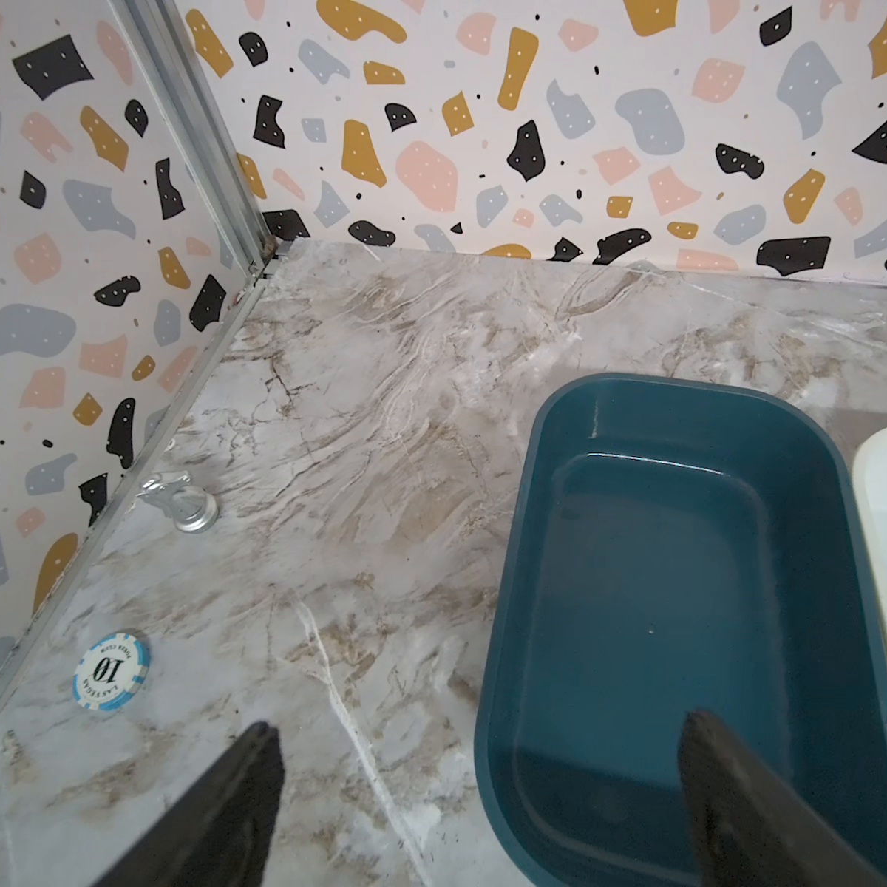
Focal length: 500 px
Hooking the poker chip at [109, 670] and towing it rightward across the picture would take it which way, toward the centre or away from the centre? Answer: Toward the centre
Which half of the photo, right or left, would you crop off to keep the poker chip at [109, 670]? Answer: Right
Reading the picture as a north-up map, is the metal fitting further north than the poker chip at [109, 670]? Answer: Yes
